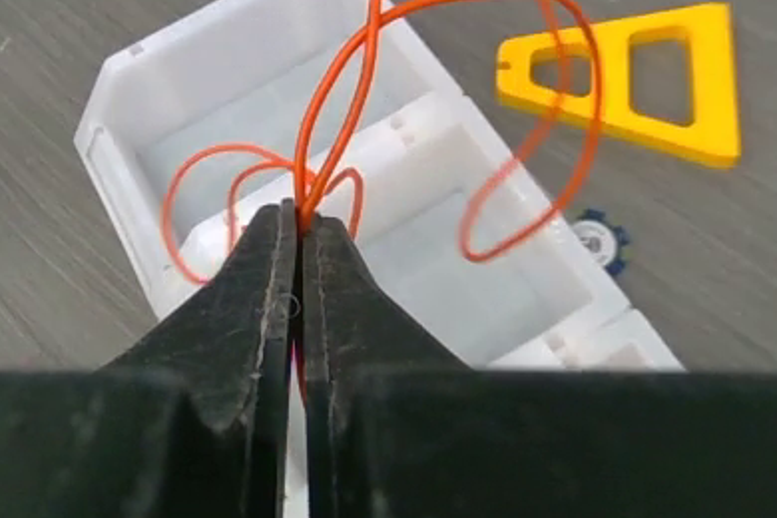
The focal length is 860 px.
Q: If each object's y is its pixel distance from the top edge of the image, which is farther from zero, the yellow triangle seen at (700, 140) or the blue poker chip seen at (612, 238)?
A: the blue poker chip
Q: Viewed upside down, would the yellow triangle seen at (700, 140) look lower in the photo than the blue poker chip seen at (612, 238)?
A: yes
